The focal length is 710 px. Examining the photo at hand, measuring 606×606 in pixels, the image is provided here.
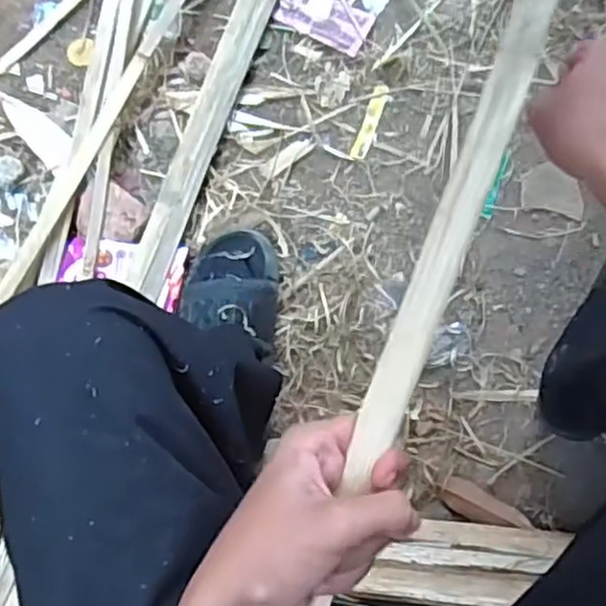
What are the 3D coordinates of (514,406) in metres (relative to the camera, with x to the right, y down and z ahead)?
(0.243, 0.119, 0.804)

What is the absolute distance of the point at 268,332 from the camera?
0.813 metres

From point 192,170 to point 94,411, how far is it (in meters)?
0.546

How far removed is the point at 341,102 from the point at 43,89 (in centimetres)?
37.0

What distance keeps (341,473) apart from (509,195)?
0.571m

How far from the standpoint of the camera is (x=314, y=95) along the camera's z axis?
34.43 inches

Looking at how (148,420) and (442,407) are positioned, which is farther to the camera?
(442,407)

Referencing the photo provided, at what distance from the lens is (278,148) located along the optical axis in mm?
875

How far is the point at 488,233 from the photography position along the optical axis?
0.836m

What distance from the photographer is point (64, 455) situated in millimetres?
350

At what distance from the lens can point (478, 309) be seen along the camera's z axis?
82.8 cm

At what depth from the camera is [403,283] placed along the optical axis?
83.3cm

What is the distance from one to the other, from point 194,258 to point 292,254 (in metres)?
0.117

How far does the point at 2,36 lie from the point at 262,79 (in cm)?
33.3

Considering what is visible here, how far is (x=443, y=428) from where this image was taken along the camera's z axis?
2.654 feet

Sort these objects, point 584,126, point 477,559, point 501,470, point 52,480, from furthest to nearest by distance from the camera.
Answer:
point 501,470 → point 477,559 → point 584,126 → point 52,480

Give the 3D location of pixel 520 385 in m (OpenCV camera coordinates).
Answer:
(0.250, 0.096, 0.805)

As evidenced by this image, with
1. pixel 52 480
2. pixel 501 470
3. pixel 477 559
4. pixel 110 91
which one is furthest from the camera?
pixel 110 91

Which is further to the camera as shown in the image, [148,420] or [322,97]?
[322,97]

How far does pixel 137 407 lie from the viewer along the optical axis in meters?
0.361

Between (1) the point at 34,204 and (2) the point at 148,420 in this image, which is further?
(1) the point at 34,204

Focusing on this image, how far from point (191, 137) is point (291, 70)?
0.480 ft

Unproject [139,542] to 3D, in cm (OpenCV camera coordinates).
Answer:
(-8.0, 11.8, 35.0)
